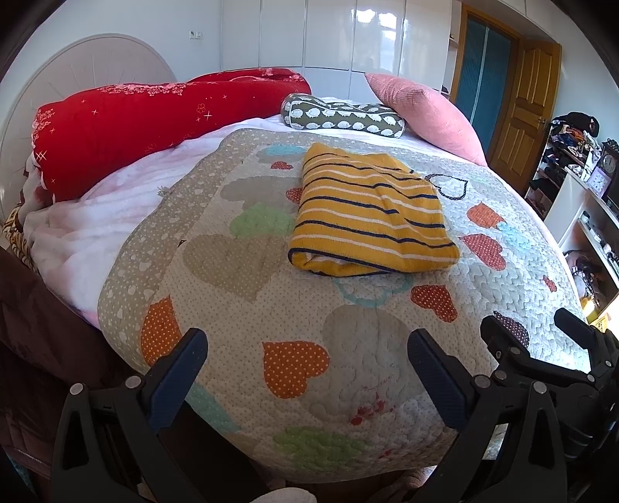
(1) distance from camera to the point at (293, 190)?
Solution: 39.6 centimeters.
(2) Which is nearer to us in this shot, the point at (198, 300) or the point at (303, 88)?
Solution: The point at (198, 300).
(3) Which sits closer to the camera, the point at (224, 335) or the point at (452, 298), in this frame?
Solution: The point at (224, 335).
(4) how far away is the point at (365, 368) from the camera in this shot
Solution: 19.2 centimeters.
